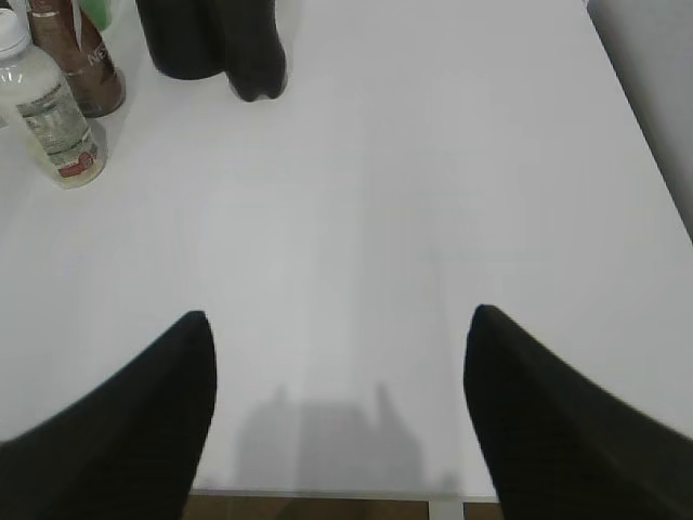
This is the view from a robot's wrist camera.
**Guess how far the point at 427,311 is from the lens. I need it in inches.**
Close to 15.1in.

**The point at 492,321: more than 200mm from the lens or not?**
no

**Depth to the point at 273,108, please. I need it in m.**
Its depth is about 0.534m.

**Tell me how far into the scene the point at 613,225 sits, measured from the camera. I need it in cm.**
About 42.4cm from the camera.

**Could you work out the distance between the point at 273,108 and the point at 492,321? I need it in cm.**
Around 46.1cm, point to point.

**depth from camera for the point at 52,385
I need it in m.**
About 0.360m.

